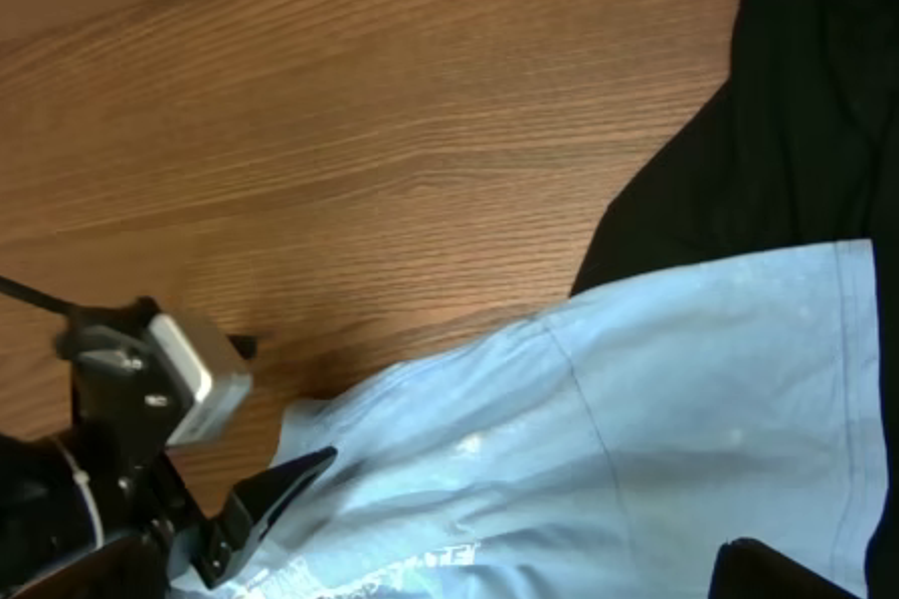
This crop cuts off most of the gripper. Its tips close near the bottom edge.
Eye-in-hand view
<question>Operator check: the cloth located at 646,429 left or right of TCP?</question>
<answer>Right.</answer>
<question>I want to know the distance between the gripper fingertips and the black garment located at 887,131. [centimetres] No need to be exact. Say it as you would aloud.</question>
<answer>Thirty-seven centimetres.</answer>
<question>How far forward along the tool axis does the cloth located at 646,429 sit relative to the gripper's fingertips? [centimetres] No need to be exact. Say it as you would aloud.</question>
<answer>Twenty-four centimetres.</answer>
